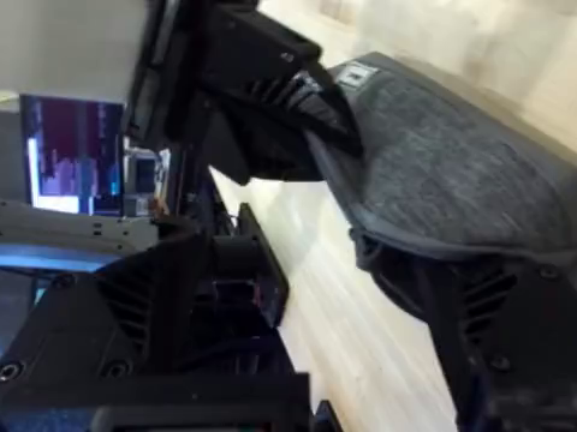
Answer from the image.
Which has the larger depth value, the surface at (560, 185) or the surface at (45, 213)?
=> the surface at (45, 213)
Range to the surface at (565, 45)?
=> 8.1 in
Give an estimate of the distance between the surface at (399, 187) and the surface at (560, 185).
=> 2.6 in
